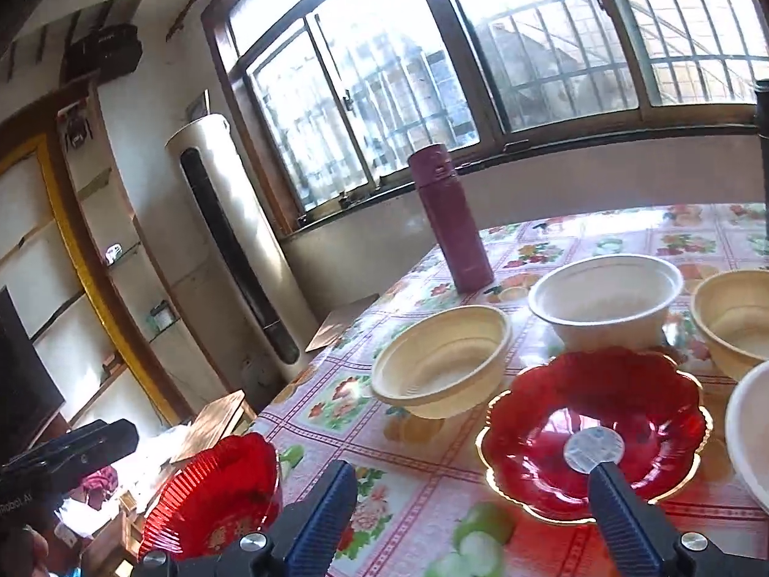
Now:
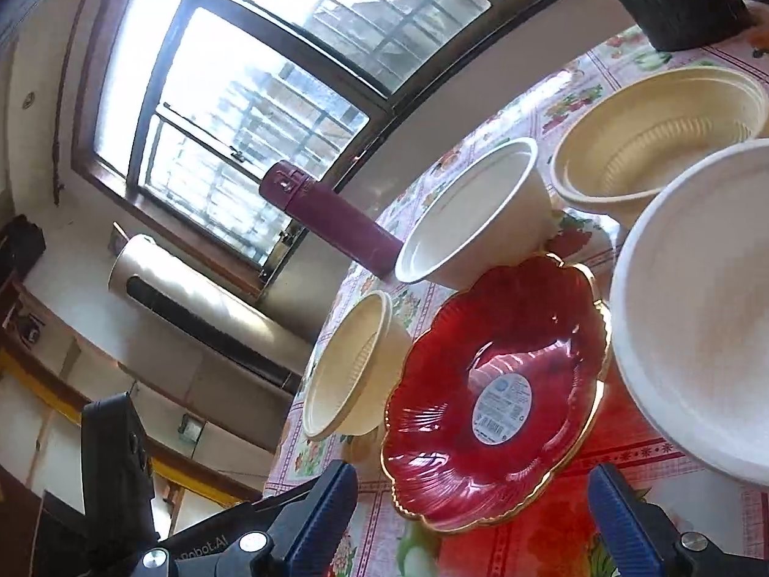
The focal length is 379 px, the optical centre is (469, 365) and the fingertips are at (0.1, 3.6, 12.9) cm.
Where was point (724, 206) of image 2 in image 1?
out of view
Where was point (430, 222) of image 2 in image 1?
[560, 279]
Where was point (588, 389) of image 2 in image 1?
[684, 458]
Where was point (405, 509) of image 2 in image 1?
[505, 495]
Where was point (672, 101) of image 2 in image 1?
out of view
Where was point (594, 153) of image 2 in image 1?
[716, 301]
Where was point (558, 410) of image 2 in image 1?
[643, 467]
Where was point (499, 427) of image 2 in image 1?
[590, 462]
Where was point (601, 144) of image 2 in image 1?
[723, 298]
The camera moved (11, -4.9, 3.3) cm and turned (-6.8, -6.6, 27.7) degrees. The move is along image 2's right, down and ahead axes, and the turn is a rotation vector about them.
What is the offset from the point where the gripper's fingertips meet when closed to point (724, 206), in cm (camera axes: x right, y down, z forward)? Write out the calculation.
Match in image 1: out of view, so can't triangulate
Estimated depth ≈ 11.7 cm
Right of the camera ≈ 10.3 cm
Down from the camera ≈ -6.4 cm
Offset = (right, down, depth) - fingertips = (10.3, -6.4, 11.7) - (0.1, 3.6, 12.9) = (10.2, -10.0, -1.2) cm
Would closing now pinch that exact spot? no
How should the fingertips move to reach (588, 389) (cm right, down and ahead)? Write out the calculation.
Match in image 1: (684, 458)
Lens distortion: too large to triangulate
Estimated depth ≈ 15.1 cm
Right of the camera ≈ 4.9 cm
Down from the camera ≈ 1.0 cm
Offset = (right, down, depth) - fingertips = (4.9, 1.0, 15.1) - (0.1, 3.6, 12.9) = (4.8, -2.6, 2.2) cm
Would closing now pinch that exact spot? no
